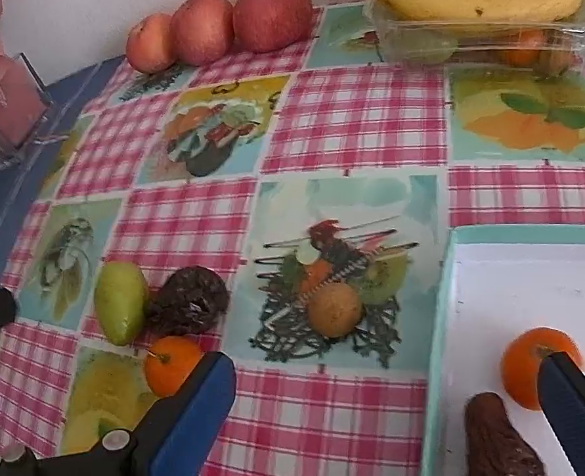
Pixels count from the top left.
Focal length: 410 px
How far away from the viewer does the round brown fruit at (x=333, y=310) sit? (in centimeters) 18.7 centimetres
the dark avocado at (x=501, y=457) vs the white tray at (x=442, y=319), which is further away the white tray
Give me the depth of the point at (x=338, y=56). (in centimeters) 33.4 centimetres
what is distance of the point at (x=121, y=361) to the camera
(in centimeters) 23.9 centimetres
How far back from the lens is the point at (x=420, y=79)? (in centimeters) 28.1 centimetres
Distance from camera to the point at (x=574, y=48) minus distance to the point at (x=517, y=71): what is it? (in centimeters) -4.8 centimetres
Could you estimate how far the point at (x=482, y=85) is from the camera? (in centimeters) 25.7 centimetres
